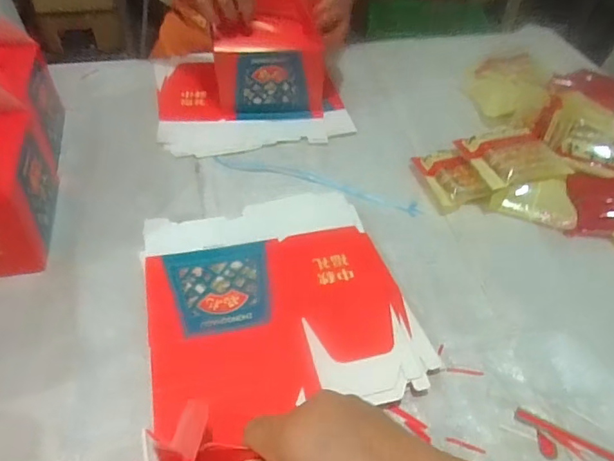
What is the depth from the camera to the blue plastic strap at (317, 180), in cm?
72.1
